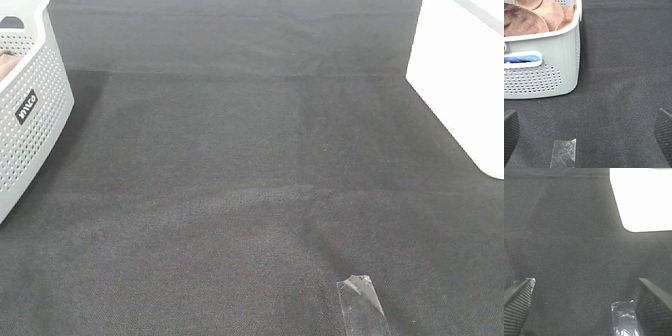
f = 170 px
Can you measure the spot at pixel (519, 196) to the dark cloth at (575, 237) in millimeters? No need to be exact. Say it as you would aloud.
Two hundred sixty-three millimetres
Less than 890 millimetres from the camera: is that where the dark cloth at (575, 237) is?
Yep
How far is the spot at pixel (552, 192) located from the spot at pixel (557, 190) in millimeters? No need to be exact. Say it as you would aloud.
Nineteen millimetres
What depth would a depth sensor at the camera report for the spot at pixel (668, 240) in millimeters? No need to be exact. Say it as you would aloud.
Four hundred sixty-six millimetres
How far is the spot at pixel (668, 240) from the spot at pixel (634, 269) in millimeters? No need to be exact. Say it as you would aloud.
One hundred thirty-six millimetres
Which one is more distant from the lens: the spot at pixel (607, 274) or the spot at pixel (552, 192)?
The spot at pixel (552, 192)
